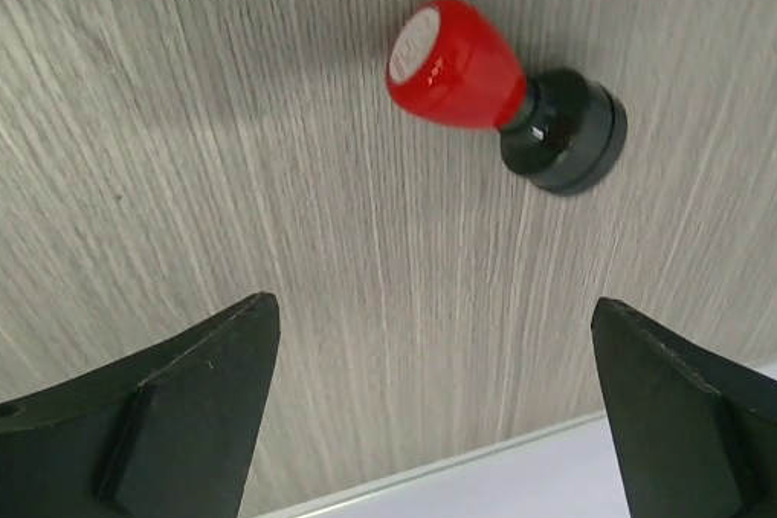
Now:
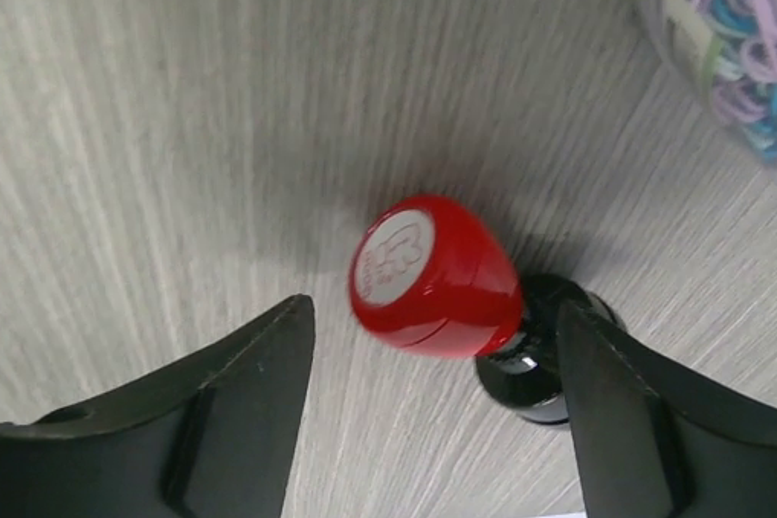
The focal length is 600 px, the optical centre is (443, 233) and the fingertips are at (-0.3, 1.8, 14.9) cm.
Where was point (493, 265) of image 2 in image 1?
[495, 44]
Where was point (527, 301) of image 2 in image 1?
[528, 79]
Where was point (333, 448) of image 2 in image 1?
[412, 328]
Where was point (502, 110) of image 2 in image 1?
out of view
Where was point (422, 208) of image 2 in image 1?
[430, 6]
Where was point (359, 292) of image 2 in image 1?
[392, 75]
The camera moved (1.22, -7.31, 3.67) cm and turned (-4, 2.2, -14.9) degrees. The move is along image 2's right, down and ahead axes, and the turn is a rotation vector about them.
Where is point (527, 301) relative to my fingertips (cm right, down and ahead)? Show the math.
Match in image 1: (528, 79)
Lens distortion: small
With the camera's turn undone = (528, 79) rotated by (4, -2.2, 14.9) degrees = (549, 60)
Parallax in y = 60 - 301 = -241 px
Pixels from centre = 60 - 233 = -173 px
Depth = (focal length × move down - pixels from centre × move ahead) / parallax = (600 × (-7.31) - (-173) × 3.67) / (-241) = (-4386 - (-634.91)) / (-241) = -3751.09 / (-241) = 15.6 cm
Right of the camera = (x - centre x) × depth / focal length = (527 - 443) × 15.6 / 600 = 2.2 cm
Down from the camera = (y - centre y) × depth / focal length = (301 - 233) × 15.6 / 600 = 1.8 cm
From the fingertips = (right, down, depth) - fingertips = (2.2, 1.8, 15.6) - (-0.3, 1.8, 14.9) = (2.5, 0.0, 0.7) cm
Between the fingers? maybe
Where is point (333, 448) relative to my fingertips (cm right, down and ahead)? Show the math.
Match in image 1: (412, 328)
Lens distortion: small
With the camera's turn undone = (412, 328) rotated by (4, -2.2, 14.9) degrees = (372, 272)
Parallax in y = 272 - 448 = -176 px
Pixels from centre = 272 - 233 = 39 px
Depth = (focal length × move down - pixels from centre × move ahead) / parallax = (600 × (-7.31) - 39 × 3.67) / (-176) = (-4386 - 143.13) / (-176) = -4529.13 / (-176) = 25.7 cm
Right of the camera = (x - centre x) × depth / focal length = (333 - 443) × 25.7 / 600 = -4.7 cm
Down from the camera = (y - centre y) × depth / focal length = (448 - 233) × 25.7 / 600 = 9.2 cm
From the fingertips = (right, down, depth) - fingertips = (-4.7, 9.2, 25.7) - (-0.3, 1.8, 14.9) = (-4.4, 7.4, 10.8) cm
Between the fingers? no
